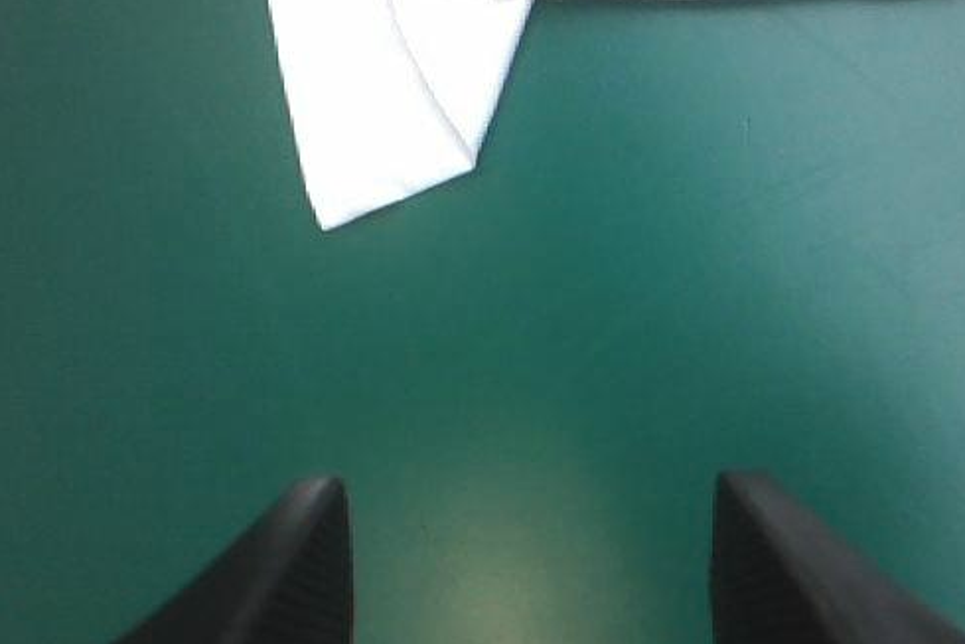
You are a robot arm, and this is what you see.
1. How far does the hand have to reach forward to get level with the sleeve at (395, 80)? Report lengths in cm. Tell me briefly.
27.4 centimetres from the fingertips.
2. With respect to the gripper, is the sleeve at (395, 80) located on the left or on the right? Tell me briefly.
Left!
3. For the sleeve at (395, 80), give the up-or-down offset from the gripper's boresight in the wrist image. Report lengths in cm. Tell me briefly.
Estimate: 1.4 centimetres up.
